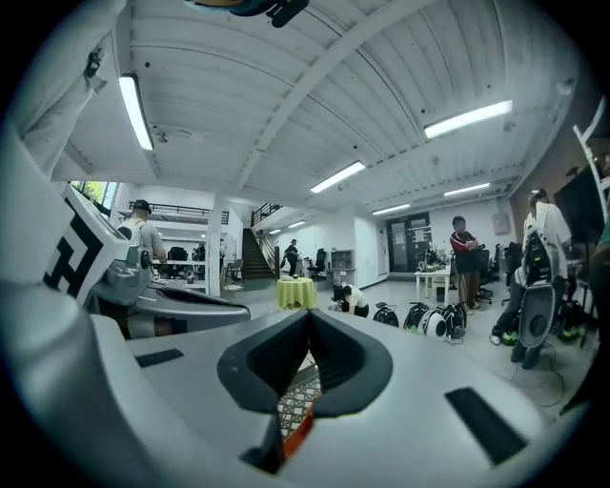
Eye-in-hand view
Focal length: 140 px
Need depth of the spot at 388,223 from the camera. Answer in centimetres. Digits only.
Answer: 542.6
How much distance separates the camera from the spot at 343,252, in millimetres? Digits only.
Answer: 4759
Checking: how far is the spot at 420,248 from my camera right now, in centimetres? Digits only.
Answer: 444.7
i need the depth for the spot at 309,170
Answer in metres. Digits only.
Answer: 2.909
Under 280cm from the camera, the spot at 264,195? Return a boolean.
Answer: False
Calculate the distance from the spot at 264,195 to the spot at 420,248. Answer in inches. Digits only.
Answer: 217.4
